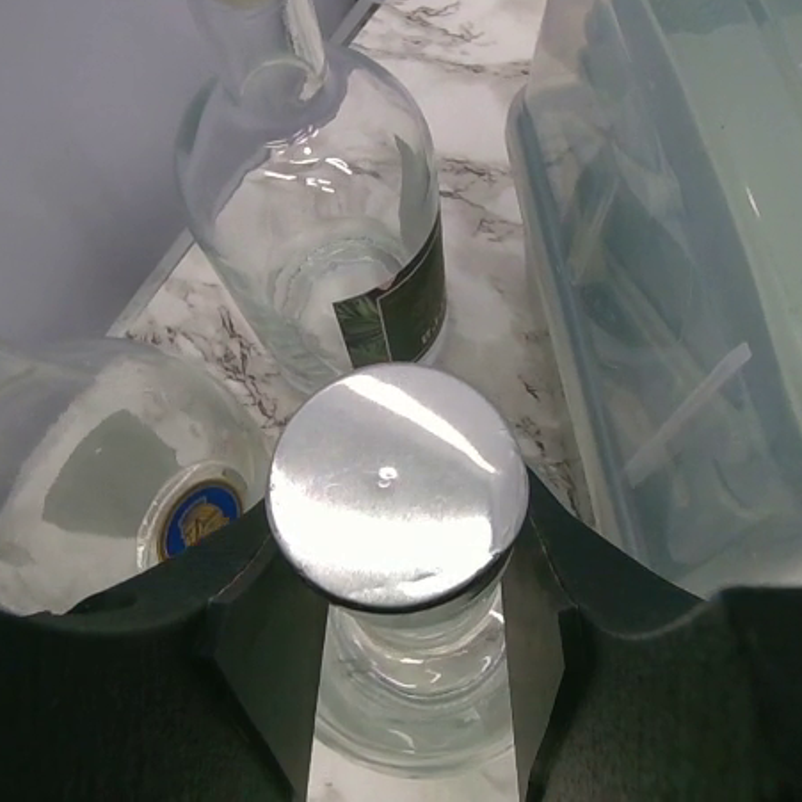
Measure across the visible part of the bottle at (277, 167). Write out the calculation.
Real size ≈ 8.7 cm
Opposite edges: (179, 175), (432, 156)
Apparent size = √((432 − 179)² + (175 − 156)²) = 254 px
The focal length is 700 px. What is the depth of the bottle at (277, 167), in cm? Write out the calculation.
Depth = focal length × real size / apparent size = 700 × 8.7 / 254 = 24.0 cm
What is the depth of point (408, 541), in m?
0.10
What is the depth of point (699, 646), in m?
0.04
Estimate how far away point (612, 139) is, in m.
0.19
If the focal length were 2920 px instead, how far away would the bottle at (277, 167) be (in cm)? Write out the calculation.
Depth = focal length × real size / apparent size = 2920 × 8.7 / 254 = 100.0 cm
